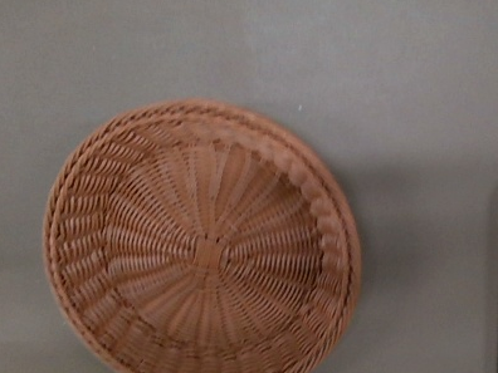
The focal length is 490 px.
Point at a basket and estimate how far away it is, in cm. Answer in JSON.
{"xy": [204, 253], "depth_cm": 48.7}
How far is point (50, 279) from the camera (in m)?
0.454
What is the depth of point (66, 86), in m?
0.452
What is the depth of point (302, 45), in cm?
43.6
